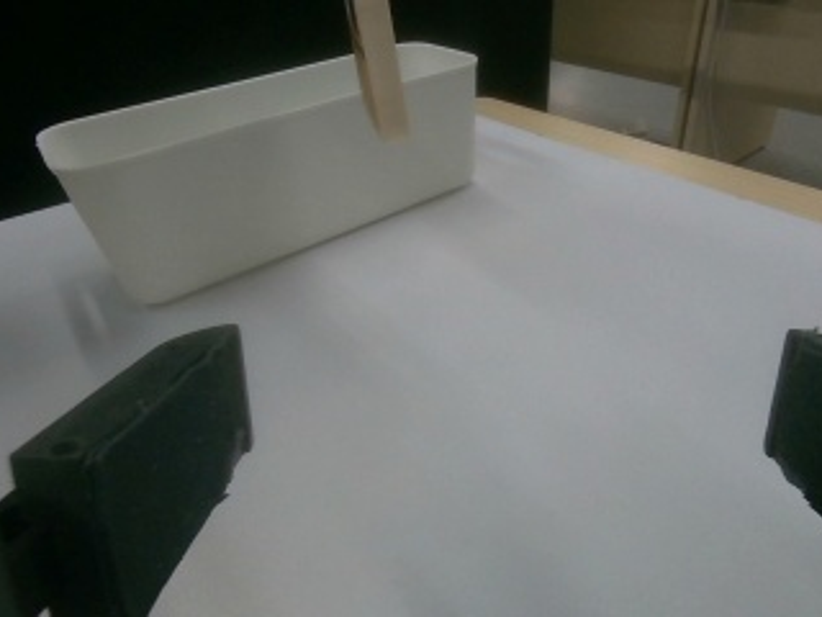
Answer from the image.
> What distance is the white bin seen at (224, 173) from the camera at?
325 mm
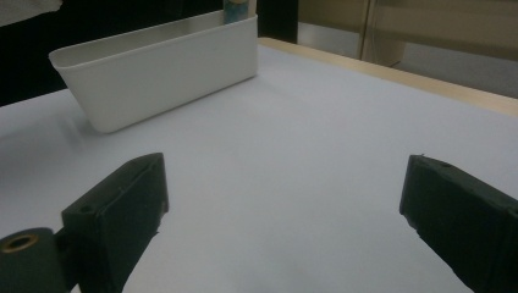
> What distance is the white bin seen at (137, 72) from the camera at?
329 mm
